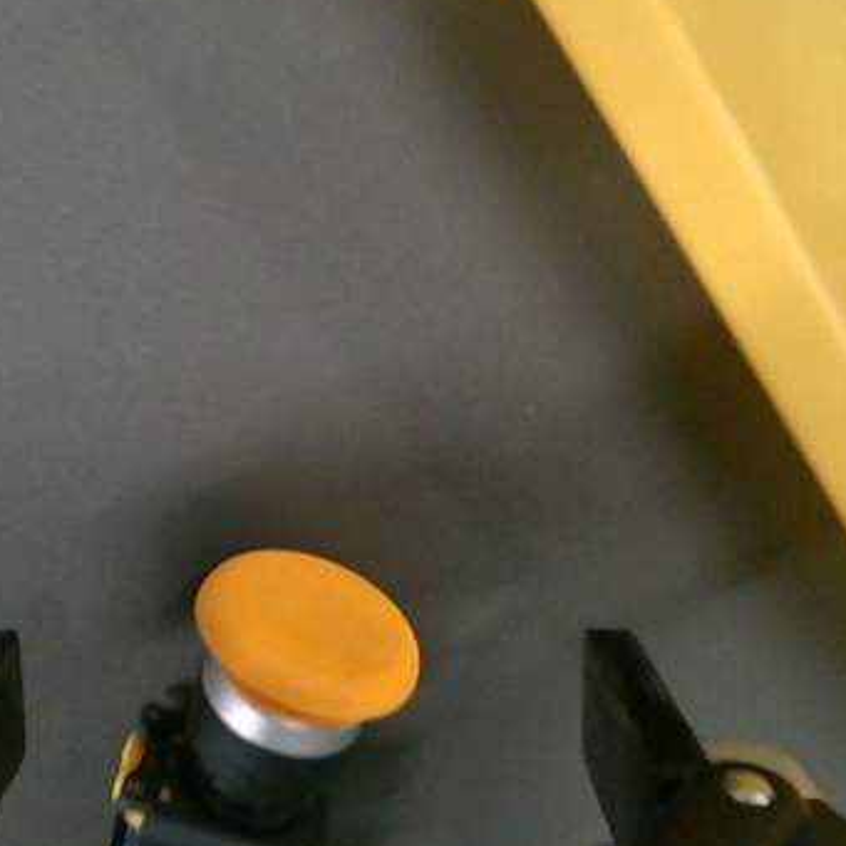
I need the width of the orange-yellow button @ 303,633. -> Approx. 3.9 centimeters.
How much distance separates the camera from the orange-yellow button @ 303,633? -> Approx. 15.7 centimeters.
